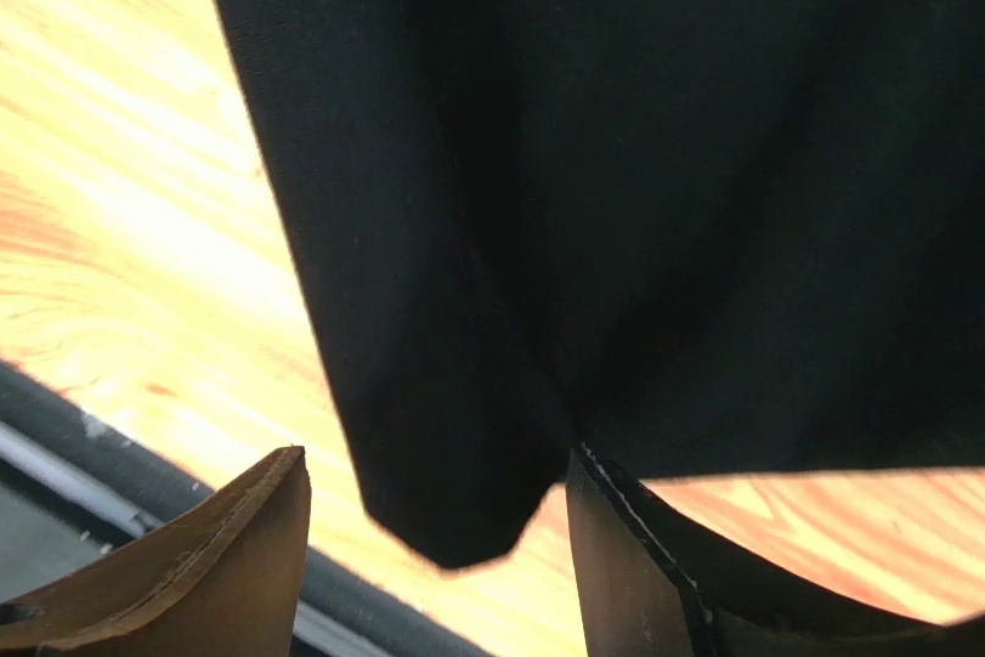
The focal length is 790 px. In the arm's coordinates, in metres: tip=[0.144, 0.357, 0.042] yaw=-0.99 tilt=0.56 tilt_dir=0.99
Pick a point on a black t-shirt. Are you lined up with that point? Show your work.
Black t-shirt: pixel (765, 182)
Spot straight below the gripper: (455, 432)
Offset right in the image ≈ 0.056 m
Offset up in the image ≈ 0.052 m
Image right, in the arm's axes = (cos(yaw), sin(yaw)) = (cos(-0.99), sin(-0.99)) = (0.549, -0.836)
Image up, in the arm's axes = (-sin(yaw), cos(yaw)) = (0.836, 0.549)
Move = offset right · image right + offset up · image up = 0.056 · (0.549, -0.836) + 0.052 · (0.836, 0.549) = (0.074, -0.018) m
New position = tip + move = (0.144, 0.357) + (0.074, -0.018) = (0.218, 0.339) m
Distance to move = √(0.074² + (-0.018)²) = 0.076 m
Lined up (within 0.02 m)? 0.076 ≥ 0.02, so no
